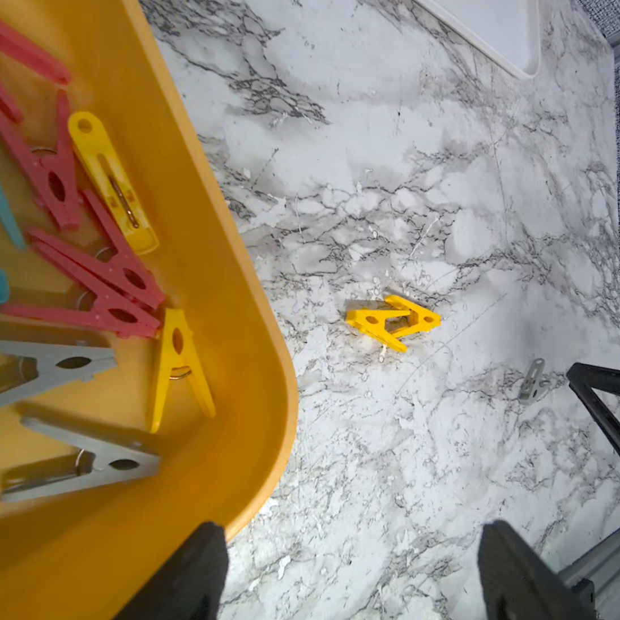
How far laterally do the gripper fingers have to travel to be aligned with the storage box located at (197, 225) (millimetres)?
Around 59 millimetres left.

In the direction the gripper is pointing, how far off is the storage box located at (197, 225) (millimetres)?
Approx. 91 millimetres.

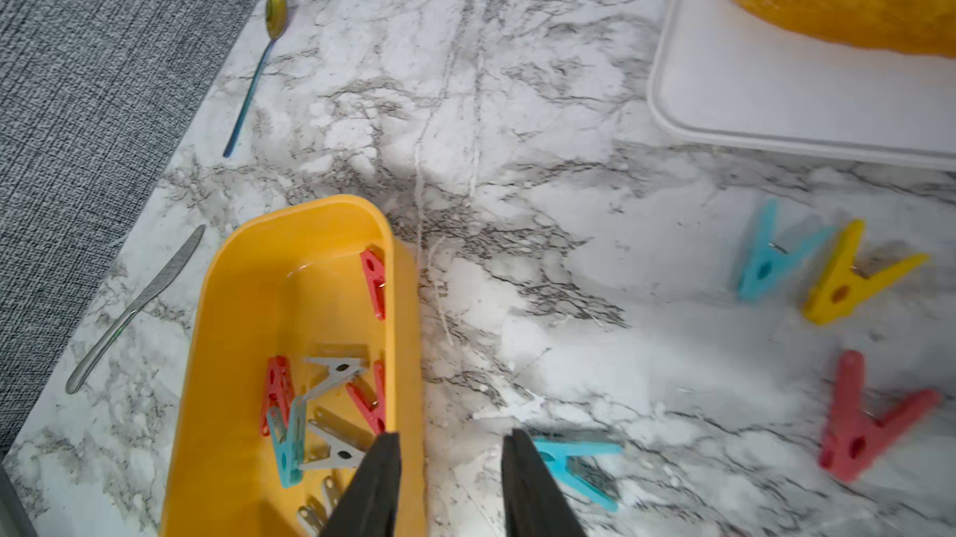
How far laterally do the gripper fingers have to travel to be aligned with the teal pin located at (560, 455) (millimetres)?
Around 62 millimetres right.

In the direction the gripper is pointing, how far off is the box located at (262, 274) (millimetres)?
Approx. 196 millimetres.

